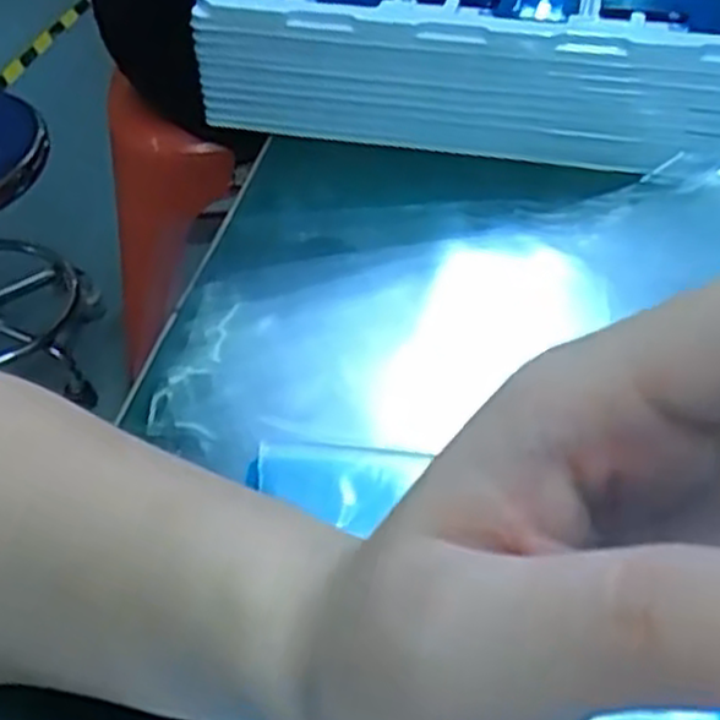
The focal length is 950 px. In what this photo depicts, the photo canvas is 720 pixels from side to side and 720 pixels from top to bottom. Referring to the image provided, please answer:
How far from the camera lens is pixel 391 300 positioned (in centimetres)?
42.7

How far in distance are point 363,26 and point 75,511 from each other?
326 mm

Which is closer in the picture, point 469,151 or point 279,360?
point 279,360

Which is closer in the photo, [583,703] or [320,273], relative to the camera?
[583,703]

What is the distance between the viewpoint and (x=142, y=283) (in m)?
1.280

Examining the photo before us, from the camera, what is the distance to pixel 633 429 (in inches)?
5.39

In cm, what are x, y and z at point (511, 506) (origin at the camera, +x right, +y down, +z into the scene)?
(2.3, 2.2, 14.3)

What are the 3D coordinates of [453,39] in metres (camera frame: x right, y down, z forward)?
(0.048, -0.164, 0.481)

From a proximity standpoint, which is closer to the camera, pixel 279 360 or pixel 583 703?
pixel 583 703

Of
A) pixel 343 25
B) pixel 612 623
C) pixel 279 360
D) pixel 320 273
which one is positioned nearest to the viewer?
pixel 612 623

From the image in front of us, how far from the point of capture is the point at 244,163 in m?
1.056

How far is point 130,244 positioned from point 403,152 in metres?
0.773

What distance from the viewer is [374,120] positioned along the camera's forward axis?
51.9 cm

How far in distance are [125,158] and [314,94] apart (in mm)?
643

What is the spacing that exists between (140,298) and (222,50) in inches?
32.36

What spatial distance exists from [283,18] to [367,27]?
45 millimetres

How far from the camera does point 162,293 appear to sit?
4.178 ft

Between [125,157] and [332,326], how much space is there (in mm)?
768

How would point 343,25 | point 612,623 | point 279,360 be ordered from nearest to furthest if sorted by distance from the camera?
point 612,623
point 279,360
point 343,25

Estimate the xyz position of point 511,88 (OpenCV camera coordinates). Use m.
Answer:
(0.079, -0.142, 0.490)

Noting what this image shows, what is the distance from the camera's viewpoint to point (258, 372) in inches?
15.48

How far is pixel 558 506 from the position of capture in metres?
0.141

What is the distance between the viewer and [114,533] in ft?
0.801
